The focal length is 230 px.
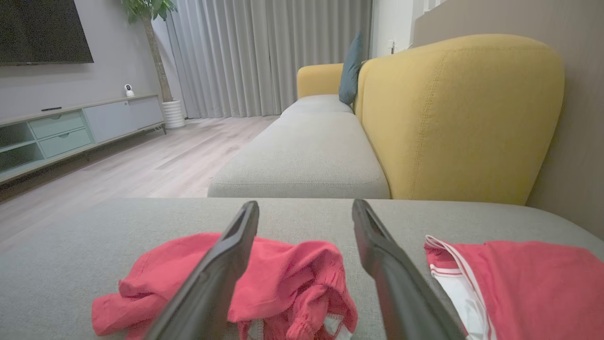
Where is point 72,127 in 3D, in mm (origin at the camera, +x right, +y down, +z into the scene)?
(-1939, -519, 1876)

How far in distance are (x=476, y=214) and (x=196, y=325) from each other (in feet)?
1.629

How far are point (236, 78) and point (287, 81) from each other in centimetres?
81.5

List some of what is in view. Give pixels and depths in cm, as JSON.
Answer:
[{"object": "yellow backrest", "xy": [457, 118], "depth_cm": 48.1}]

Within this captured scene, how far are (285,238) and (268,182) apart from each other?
0.341 metres

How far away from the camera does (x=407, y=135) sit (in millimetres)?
563

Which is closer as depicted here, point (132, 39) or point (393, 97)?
point (393, 97)

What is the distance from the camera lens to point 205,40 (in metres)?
3.442

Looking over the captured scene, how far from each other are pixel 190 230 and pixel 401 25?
6.913 ft

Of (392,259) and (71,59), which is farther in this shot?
(71,59)

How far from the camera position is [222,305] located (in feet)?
0.227

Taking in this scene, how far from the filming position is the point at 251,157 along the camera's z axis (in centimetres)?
80.1

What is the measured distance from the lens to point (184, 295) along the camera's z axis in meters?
0.062

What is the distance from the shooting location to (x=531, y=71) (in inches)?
16.85

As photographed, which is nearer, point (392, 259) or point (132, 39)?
point (392, 259)

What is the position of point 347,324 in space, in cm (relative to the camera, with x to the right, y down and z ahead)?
(4.0, 12.2, 20.7)

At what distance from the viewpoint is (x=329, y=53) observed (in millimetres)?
3346

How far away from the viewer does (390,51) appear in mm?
2056
